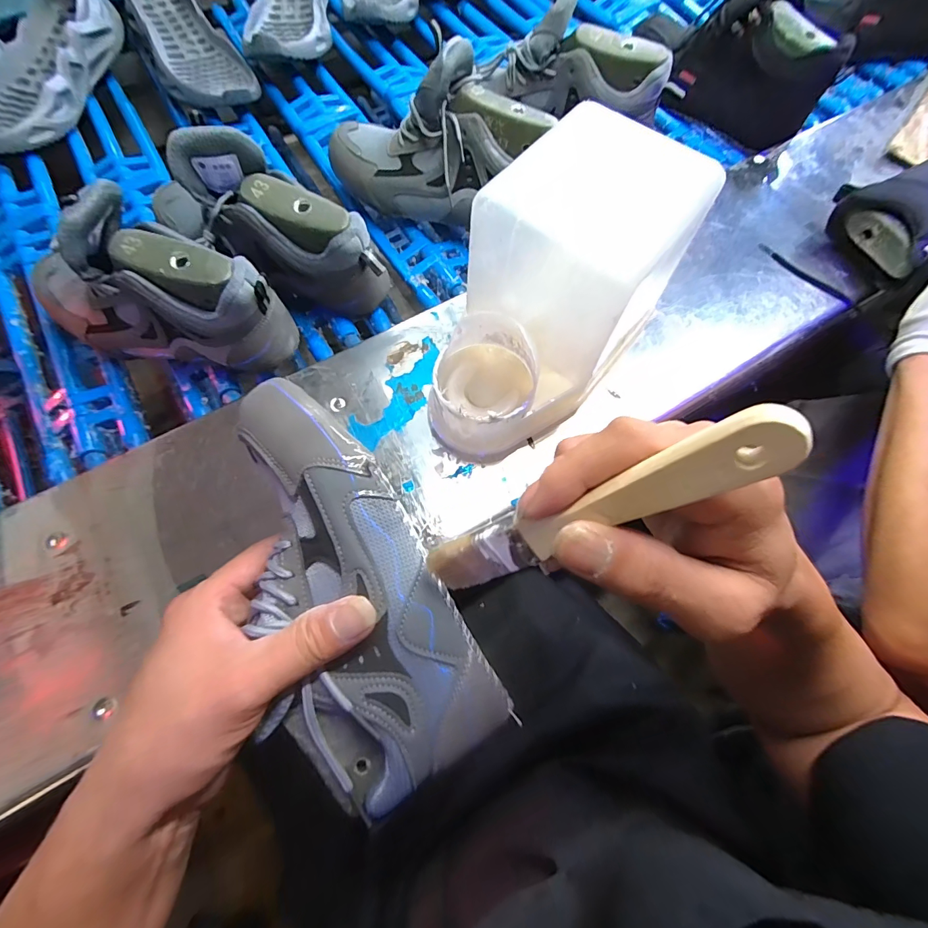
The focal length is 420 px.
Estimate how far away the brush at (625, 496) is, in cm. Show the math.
Edge pixels: (429, 569), (811, 425)
True span across the view ≈ 16.2 cm
Span in pixels = √((811 − 429)² + (569 − 425)²) = 408 px
Distance = focal length × true span / span in pixels = 420 × 16.2 / 408 = 16.7 cm
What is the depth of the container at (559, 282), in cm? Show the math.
Edge pixels: (637, 121), (452, 451)
True span across the view ≈ 32.1 cm
Span in pixels = √((637 − 452)² + (451 − 121)²) = 378 px
Distance = focal length × true span / span in pixels = 420 × 32.1 / 378 = 35.7 cm
